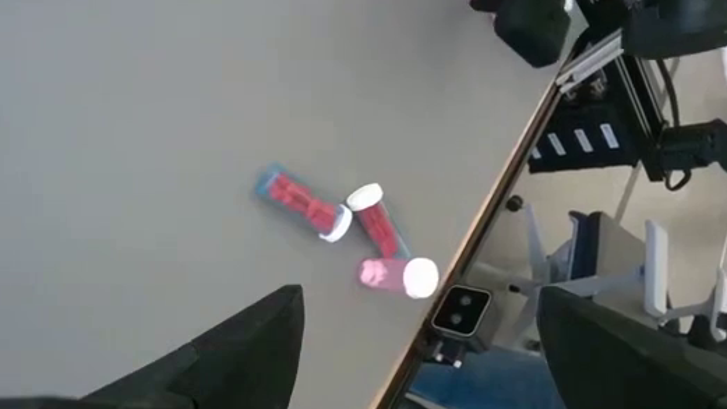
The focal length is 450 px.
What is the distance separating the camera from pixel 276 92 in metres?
0.305

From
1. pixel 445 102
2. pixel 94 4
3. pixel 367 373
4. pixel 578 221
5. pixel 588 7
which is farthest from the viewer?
pixel 578 221

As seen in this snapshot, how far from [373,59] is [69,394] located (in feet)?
0.952

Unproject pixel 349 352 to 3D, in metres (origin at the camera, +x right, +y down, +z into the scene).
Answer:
(-0.010, 0.110, 0.332)

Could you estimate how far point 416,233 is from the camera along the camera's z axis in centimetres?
37.8

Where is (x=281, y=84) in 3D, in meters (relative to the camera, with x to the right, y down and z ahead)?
(-0.054, -0.080, 0.307)

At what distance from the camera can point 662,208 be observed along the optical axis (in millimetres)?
2628

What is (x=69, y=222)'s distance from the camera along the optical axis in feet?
0.762

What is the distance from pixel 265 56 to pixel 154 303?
167mm

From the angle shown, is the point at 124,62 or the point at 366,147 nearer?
the point at 124,62

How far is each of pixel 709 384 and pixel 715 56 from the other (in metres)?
4.422

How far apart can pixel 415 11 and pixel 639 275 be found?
3.576 feet

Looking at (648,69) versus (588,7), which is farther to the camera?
(648,69)

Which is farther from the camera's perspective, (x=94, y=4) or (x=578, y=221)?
(x=578, y=221)

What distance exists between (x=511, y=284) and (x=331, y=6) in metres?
1.480

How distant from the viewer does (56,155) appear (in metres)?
0.231

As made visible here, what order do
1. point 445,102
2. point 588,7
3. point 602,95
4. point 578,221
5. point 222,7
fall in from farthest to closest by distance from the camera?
point 578,221
point 602,95
point 588,7
point 445,102
point 222,7

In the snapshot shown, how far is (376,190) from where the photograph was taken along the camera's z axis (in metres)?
0.328

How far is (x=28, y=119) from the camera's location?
0.225 metres

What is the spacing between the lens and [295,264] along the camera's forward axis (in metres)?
0.308

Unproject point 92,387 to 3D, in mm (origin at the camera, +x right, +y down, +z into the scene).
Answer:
(-140, 95, 234)

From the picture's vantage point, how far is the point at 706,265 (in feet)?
10.181

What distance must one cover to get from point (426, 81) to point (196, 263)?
240 millimetres
